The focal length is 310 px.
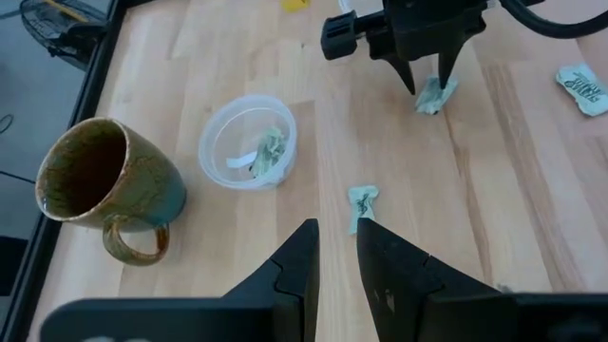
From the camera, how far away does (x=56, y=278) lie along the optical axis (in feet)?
1.207

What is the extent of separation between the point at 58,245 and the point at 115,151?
0.176m

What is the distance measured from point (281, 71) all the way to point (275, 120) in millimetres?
104

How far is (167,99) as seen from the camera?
1.450ft

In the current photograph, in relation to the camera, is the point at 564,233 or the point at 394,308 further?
the point at 564,233

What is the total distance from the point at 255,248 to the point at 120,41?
45.6cm

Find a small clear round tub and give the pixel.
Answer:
(214,142)

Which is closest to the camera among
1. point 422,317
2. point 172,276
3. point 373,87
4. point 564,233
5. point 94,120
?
point 422,317

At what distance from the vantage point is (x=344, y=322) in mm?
275

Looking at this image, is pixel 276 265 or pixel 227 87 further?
pixel 227 87

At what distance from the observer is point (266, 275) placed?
6.6cm

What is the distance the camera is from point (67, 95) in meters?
1.825

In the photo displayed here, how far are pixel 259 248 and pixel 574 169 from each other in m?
0.307

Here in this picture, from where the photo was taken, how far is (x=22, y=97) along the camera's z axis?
76.06 inches

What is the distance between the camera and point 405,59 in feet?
0.822

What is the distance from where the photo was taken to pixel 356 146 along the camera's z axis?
33.8 centimetres

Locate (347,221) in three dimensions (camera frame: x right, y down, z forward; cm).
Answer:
(4.1, 4.8, 30.9)

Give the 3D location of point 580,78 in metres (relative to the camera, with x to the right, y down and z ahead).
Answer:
(0.274, -0.096, 0.304)
